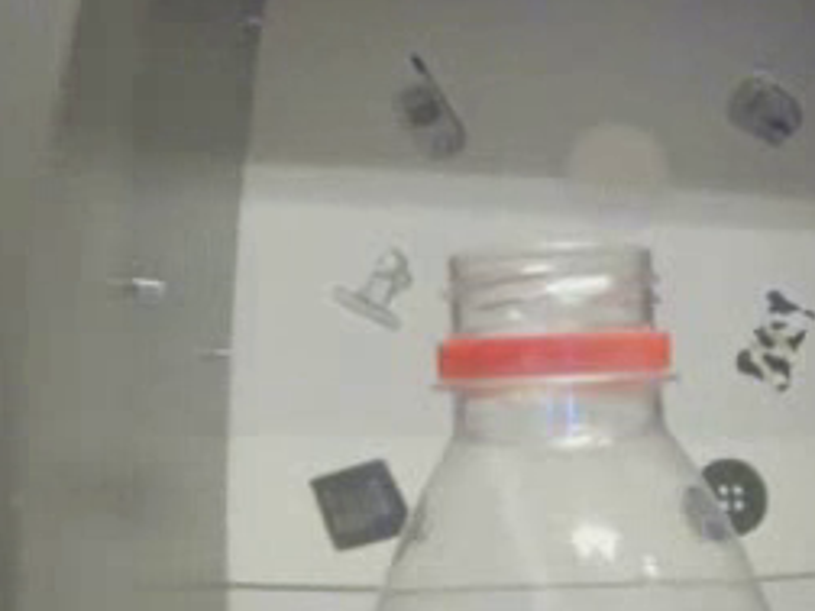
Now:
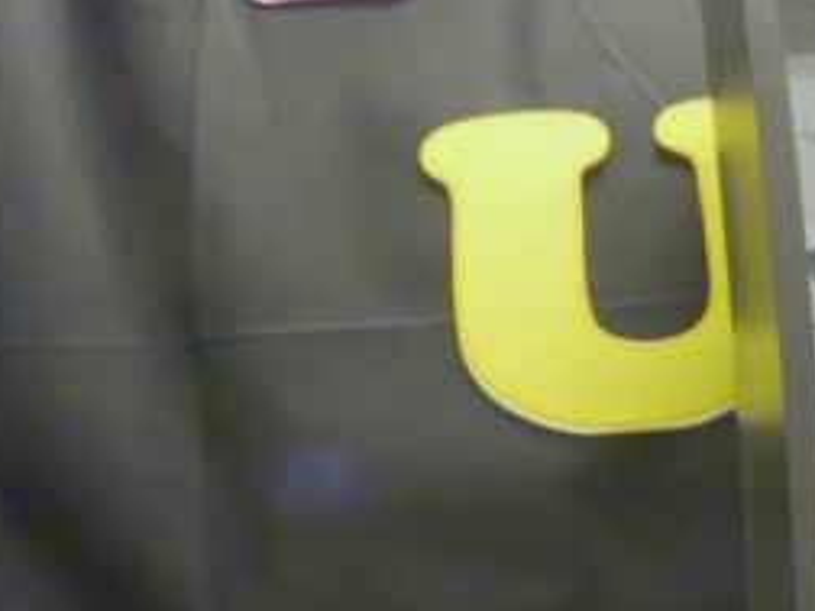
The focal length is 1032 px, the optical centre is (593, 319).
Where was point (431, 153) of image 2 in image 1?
out of view
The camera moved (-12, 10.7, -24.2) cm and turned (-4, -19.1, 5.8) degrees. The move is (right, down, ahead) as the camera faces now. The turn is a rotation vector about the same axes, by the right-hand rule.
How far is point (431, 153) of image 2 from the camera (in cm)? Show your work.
Match in image 1: out of view, so can't triangulate
Depth ~ 88.3 cm
